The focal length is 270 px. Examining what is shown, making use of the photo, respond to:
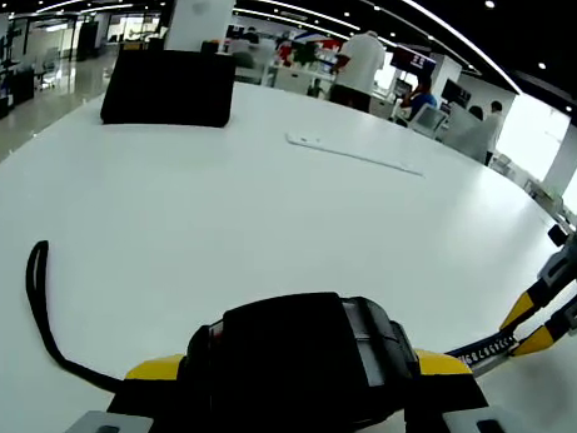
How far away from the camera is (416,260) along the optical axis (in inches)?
10.02

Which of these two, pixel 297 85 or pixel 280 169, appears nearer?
pixel 280 169

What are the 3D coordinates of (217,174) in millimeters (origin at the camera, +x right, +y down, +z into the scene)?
(-81, -48, 293)

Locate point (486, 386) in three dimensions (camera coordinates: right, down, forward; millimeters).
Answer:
(158, 137, 137)

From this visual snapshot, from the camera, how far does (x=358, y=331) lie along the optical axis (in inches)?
2.80

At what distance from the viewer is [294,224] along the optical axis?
0.829 feet

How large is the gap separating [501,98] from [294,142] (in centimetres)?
671.5

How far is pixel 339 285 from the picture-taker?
202 mm

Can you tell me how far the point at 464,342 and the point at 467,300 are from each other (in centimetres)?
6.0

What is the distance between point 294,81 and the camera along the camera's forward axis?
323.9 cm

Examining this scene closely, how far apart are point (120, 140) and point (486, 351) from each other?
1.599ft

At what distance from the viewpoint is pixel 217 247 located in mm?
204

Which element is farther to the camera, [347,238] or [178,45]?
[178,45]

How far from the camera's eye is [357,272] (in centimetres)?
22.1

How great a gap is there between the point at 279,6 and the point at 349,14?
65.86 inches

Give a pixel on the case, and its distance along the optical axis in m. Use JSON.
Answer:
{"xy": [301, 374], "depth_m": 0.059}

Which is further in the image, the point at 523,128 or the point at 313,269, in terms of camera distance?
the point at 523,128

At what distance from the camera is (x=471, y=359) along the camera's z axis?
15.5 cm
